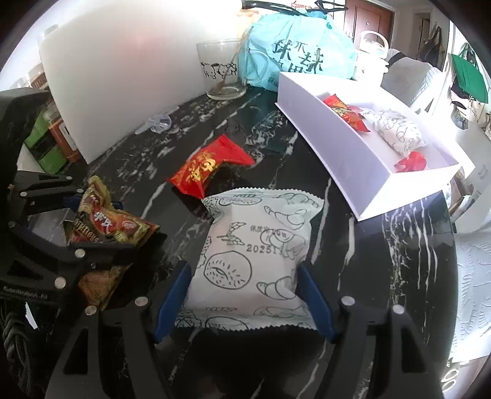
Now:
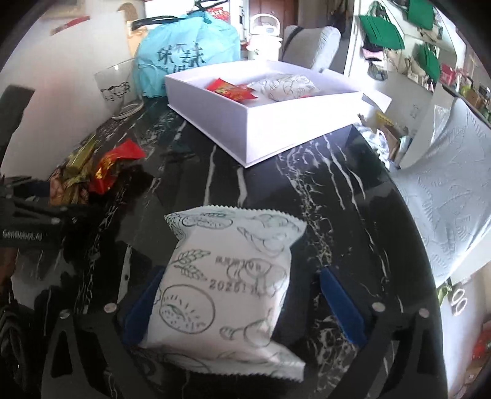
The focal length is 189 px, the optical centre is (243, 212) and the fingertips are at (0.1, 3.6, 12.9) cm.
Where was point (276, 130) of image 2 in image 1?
[396, 193]
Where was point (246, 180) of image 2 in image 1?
[355, 233]
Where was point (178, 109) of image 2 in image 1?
[289, 114]
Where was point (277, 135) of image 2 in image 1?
[392, 198]
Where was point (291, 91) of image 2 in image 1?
[403, 139]
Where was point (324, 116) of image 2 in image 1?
[430, 184]
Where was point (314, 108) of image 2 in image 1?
[429, 178]
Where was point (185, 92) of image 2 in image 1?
[305, 101]
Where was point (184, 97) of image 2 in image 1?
[302, 106]
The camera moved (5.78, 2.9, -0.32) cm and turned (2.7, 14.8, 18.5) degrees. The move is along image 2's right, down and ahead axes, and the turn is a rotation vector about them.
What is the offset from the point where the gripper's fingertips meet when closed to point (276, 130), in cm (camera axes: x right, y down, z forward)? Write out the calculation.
Match in image 1: (396, 193)
Lens distortion: too large to triangulate
Estimated depth ~ 16.0 cm
Right of the camera ~ 3.0 cm
Down from the camera ~ -7.5 cm
From the fingertips = (right, down, depth) - fingertips = (3.0, -7.5, 16.0) - (0.1, 3.6, 12.9) = (2.9, -11.1, 3.1) cm
Would the fingertips close on that exact spot? no
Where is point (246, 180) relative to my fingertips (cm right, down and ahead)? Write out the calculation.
Match in image 1: (355, 233)
Lens distortion: too large to triangulate
Estimated depth ~ 16.6 cm
Right of the camera = (x - centre x) * depth / focal length = (246 - 243) * 16.6 / 189 = 0.3 cm
Down from the camera = (y - centre y) * depth / focal length = (180 - 212) * 16.6 / 189 = -2.8 cm
From the fingertips = (right, down, depth) - fingertips = (0.3, -2.8, 16.6) - (0.1, 3.6, 12.9) = (0.2, -6.4, 3.7) cm
Would the fingertips close on that exact spot? no
